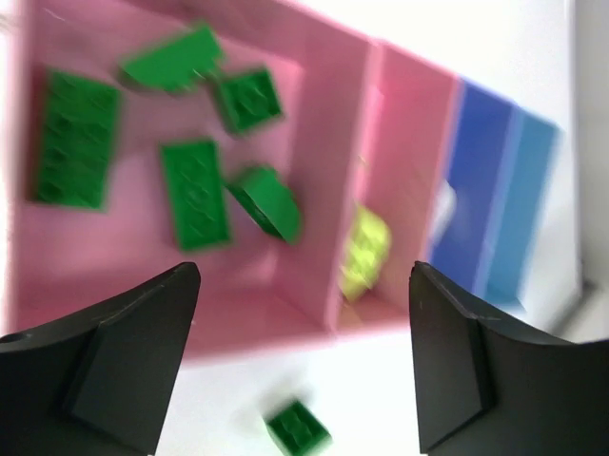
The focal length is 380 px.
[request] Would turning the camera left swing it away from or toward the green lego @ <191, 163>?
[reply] toward
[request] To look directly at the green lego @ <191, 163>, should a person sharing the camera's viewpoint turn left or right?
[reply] left
